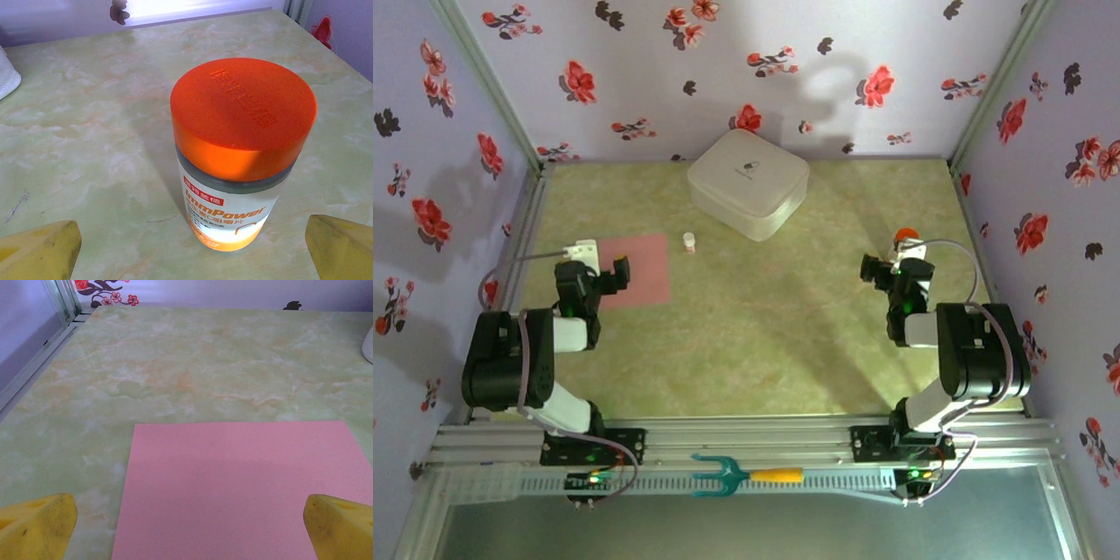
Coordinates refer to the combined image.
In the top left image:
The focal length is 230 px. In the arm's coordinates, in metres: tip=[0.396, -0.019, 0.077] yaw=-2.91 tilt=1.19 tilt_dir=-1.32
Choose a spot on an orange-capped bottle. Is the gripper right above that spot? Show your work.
Orange-capped bottle: at (242, 151)
Spot straight below the gripper: (198, 271)
Gap right in the picture ≈ 0.017 m
Gap up in the picture ≈ 0.005 m
Picture right, in the arm's axes = (cos(yaw), sin(yaw)) = (cos(-2.91), sin(-2.91)) = (-0.973, -0.230)
Picture up, in the arm's axes = (-sin(yaw), cos(yaw)) = (0.230, -0.973)
Move = gap right × picture right + gap up × picture up = 0.017 × (-0.973, -0.230) + 0.005 × (0.230, -0.973) = (-0.015, -0.009) m
Target = tip + move = (0.396, -0.019) + (-0.015, -0.009) = (0.381, -0.028) m
Distance to move = √((-0.015)² + (-0.009)²) = 0.017 m
Lined up (within 0.02 m)? 0.017 < 0.02, so yes
